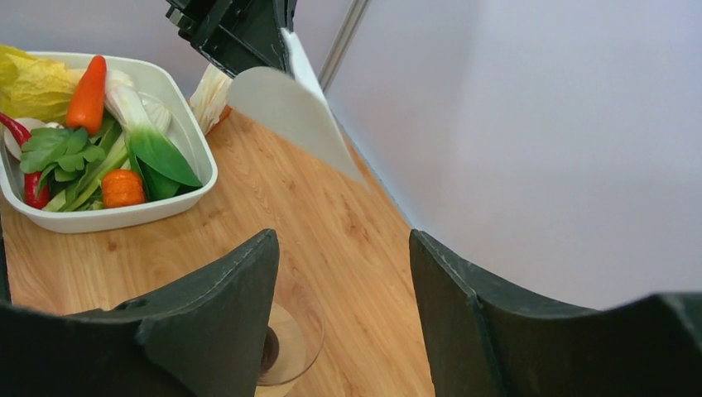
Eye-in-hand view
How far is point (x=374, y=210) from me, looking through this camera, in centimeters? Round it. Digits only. 84
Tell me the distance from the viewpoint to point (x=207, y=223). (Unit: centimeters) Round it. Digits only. 62
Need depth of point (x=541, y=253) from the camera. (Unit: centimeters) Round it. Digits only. 66
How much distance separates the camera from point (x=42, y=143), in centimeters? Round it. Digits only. 50
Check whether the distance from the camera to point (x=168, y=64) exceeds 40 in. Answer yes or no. No.
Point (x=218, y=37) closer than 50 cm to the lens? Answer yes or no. Yes.
